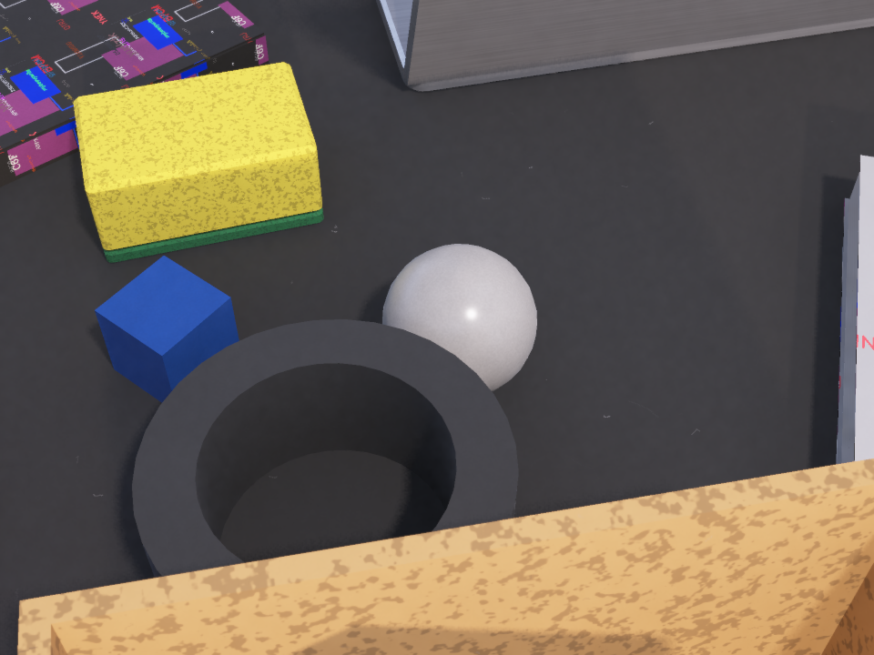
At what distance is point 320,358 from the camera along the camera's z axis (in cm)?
37.6

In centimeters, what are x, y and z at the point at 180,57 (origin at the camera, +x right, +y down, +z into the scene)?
(-11.2, -11.8, 52.4)

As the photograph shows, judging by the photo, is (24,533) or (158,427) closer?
(158,427)

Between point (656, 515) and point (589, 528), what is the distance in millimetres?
15

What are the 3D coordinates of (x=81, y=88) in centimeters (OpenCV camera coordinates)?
(-15.1, -10.1, 51.0)

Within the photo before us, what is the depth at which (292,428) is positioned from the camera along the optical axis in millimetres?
397

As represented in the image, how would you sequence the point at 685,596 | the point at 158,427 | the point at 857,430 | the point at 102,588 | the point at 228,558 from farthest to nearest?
the point at 857,430 → the point at 158,427 → the point at 228,558 → the point at 685,596 → the point at 102,588

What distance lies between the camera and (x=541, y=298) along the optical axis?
0.457 meters

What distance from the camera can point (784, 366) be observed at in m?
0.436

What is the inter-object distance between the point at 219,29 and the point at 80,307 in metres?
0.156

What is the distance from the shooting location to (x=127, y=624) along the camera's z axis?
9.71 inches

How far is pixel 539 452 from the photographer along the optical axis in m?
0.412

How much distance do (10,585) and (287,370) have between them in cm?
11.1

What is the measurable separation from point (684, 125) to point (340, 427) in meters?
0.220

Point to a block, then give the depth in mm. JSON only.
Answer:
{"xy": [165, 327], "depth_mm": 405}

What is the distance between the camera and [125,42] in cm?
53.1

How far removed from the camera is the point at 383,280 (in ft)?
1.518

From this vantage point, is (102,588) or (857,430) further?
(857,430)
